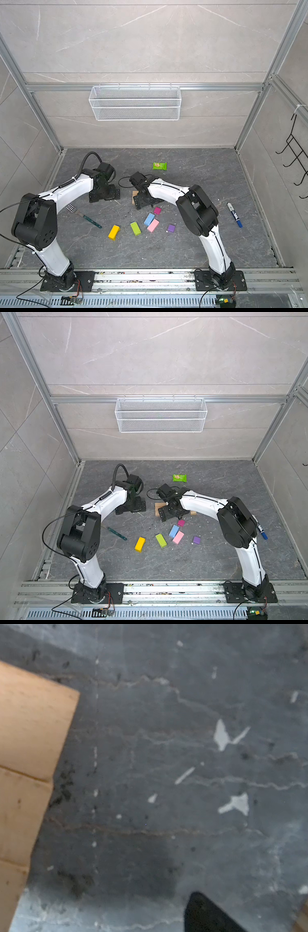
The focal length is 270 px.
the surface at x=49, y=784 observed depth (inches): 3
which nearer the surface at x=286, y=843 or the surface at x=73, y=806: surface at x=73, y=806
true distance the surface at x=145, y=700 to the surface at x=18, y=763 (inches): 2
estimated 3D distance, the surface at x=286, y=843 to the surface at x=73, y=806 (inches): 3
spatial distance the surface at x=189, y=823 to the surface at x=44, y=758 (inches): 2
measured depth of the surface at x=18, y=763 (inches): 3
the surface at x=44, y=758 or the surface at x=189, y=823 in front: surface at x=44, y=758
the surface at x=145, y=700 camera range (inches): 4
